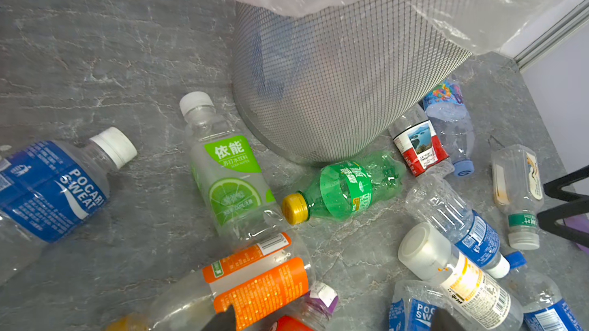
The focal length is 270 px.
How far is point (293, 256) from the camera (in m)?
0.239
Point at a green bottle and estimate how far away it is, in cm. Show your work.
Location: (363, 181)
Edge pixels: (332, 164), (355, 213)
Size in the image = √((355 − 332)² + (213 − 164)²) = 54 px
Real size ≈ 5.7 cm
Depth = focal length × real size ÷ size in the image = 270 × 5.7 ÷ 54 = 28.5 cm
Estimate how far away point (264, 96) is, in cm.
28.0
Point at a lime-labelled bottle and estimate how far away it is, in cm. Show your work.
Location: (233, 186)
Edge pixels: (192, 92), (256, 239)
Size in the image = √((256 − 192)² + (239 − 92)²) = 160 px
Real size ≈ 16.0 cm
Depth = focal length × real size ÷ size in the image = 270 × 16.0 ÷ 160 = 27.0 cm
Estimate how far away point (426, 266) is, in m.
0.321
